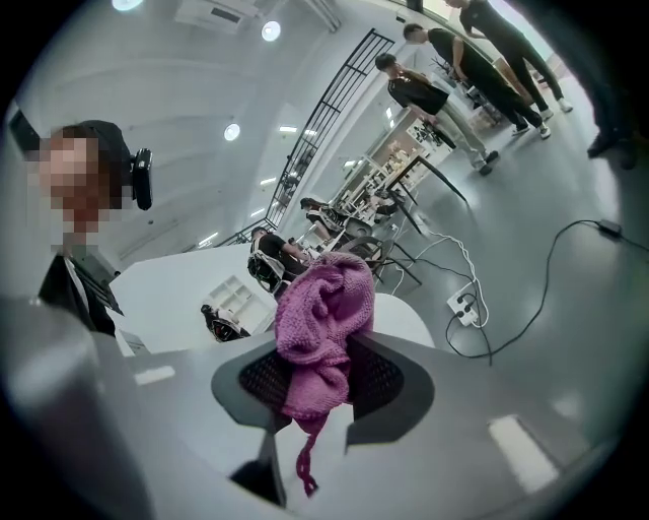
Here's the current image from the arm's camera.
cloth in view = yes
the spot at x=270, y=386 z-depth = 7.1 centimetres
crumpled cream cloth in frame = no
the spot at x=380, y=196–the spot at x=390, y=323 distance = 398.6 centimetres
